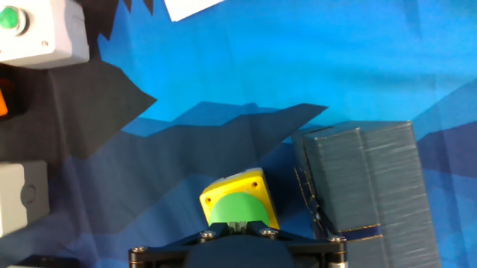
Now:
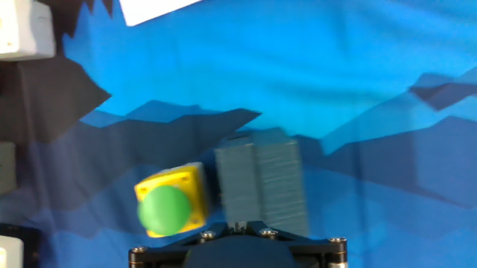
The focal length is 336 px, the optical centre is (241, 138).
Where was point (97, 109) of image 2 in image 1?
[140, 117]
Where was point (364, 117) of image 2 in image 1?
[446, 102]
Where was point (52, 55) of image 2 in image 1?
[87, 59]
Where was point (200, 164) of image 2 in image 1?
[261, 169]
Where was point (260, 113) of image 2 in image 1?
[326, 107]
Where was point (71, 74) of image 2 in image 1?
[109, 79]
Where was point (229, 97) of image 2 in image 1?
[290, 91]
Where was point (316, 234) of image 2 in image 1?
hidden
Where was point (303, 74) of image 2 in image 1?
[373, 59]
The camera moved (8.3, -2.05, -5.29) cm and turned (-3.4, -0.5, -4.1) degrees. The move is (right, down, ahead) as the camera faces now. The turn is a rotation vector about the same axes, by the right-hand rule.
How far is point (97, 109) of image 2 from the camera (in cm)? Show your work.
In image 1: (140, 117)
Lens distortion: small
With the camera's turn undone = (140, 117) rotated by (3.4, 0.5, 4.1) degrees = (145, 90)
Disparity in x = 145 − 97 = 48 px
Pixels from centre = 145 − 241 = -96 px
Depth = (focal length × move right − pixels from centre × move ahead) ÷ disparity = (336 × 8.3 − (-96) × (-5.29)) ÷ 48 = (2788.8 − 507.84) ÷ 48 = 2280.96 ÷ 48 = 47.5 cm
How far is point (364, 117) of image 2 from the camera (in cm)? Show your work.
In image 1: (446, 102)
Lens distortion: small
With the camera's turn undone = (446, 102) rotated by (3.4, 0.5, 4.1) degrees = (454, 97)
Disparity in x = 454 − 364 = 90 px
Pixels from centre = 454 − 241 = 213 px
Depth = (focal length × move right − pixels from centre × move ahead) ÷ disparity = (336 × 8.3 − 213 × (-5.29)) ÷ 90 = (2788.8 − (-1126.77)) ÷ 90 = 3915.57 ÷ 90 = 43.5 cm
